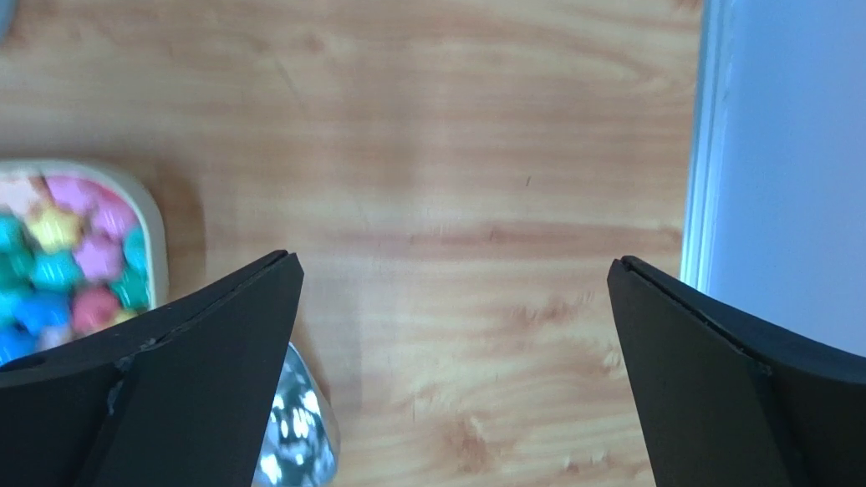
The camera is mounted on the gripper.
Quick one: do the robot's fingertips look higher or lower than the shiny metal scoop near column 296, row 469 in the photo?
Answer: The robot's fingertips are higher in the photo.
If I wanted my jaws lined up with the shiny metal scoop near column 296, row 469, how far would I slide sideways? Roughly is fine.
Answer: Around 0.09 metres left.
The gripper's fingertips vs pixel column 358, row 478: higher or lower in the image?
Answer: The gripper's fingertips are higher in the image.
